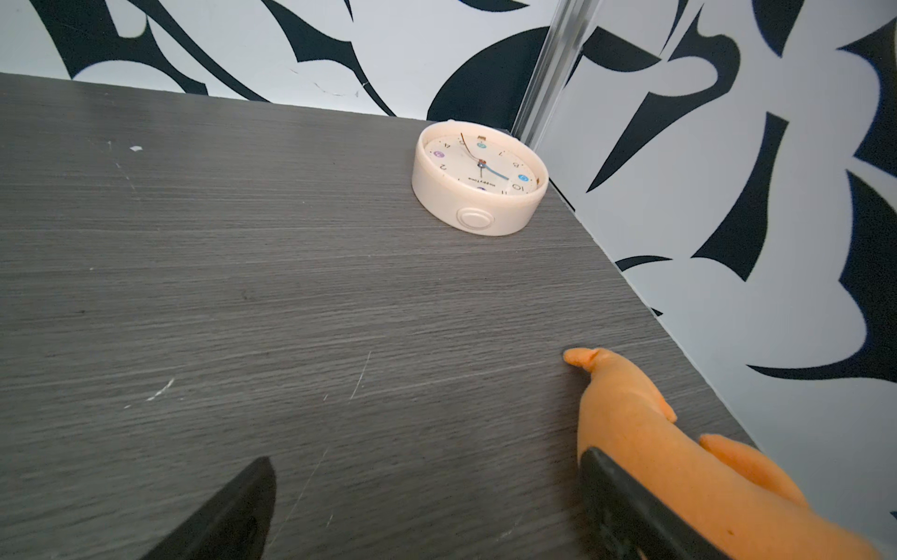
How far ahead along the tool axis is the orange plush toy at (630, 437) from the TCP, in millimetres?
28 millimetres

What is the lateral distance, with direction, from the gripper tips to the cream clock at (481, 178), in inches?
1.4 inches to the right

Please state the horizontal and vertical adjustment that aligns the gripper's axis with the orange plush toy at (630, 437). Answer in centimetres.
8.0 centimetres to the right / 2.5 centimetres down

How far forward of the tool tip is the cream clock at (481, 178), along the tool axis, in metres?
0.217 metres

